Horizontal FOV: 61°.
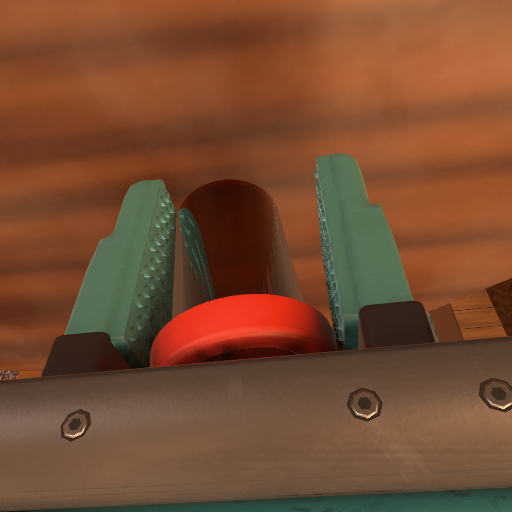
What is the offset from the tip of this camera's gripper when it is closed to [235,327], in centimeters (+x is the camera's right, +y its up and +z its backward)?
(-0.2, -2.4, 5.4)

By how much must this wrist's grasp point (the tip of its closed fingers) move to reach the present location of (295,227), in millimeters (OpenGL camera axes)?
(19, 1, -53)

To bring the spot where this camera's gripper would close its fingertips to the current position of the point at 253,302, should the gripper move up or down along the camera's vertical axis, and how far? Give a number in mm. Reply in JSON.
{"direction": "down", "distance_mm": 20}

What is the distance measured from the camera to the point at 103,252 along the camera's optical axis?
0.102m

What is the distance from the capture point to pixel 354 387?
63 millimetres

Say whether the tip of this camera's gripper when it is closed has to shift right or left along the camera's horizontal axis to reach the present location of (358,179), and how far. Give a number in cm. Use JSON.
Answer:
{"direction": "right", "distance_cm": 2.7}

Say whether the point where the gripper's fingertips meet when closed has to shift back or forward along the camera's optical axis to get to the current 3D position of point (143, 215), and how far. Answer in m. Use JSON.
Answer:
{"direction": "back", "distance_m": 0.021}

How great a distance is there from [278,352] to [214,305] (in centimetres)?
1.6

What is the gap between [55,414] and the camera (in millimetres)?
68

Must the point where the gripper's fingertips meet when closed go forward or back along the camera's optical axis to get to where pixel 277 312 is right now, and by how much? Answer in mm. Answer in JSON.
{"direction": "back", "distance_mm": 51}

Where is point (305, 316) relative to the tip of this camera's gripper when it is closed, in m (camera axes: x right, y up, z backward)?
(0.011, -0.023, 0.048)

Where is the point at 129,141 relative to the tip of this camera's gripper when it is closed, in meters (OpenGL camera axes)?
(-0.043, 0.029, -0.022)

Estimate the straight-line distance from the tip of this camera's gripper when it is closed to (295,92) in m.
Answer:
0.045

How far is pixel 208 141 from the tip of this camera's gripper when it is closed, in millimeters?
40

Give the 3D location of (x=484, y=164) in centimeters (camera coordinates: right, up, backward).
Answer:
(8.5, 3.4, -16.1)

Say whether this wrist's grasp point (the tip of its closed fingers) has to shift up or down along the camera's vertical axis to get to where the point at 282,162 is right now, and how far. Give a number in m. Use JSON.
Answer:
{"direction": "up", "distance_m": 0.023}

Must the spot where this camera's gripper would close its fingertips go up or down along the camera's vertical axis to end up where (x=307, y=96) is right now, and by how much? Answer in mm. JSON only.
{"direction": "up", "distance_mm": 40}

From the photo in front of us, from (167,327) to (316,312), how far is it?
0.097ft

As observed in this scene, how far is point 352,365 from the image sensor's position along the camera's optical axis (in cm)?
6.5

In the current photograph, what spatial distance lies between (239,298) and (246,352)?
11mm
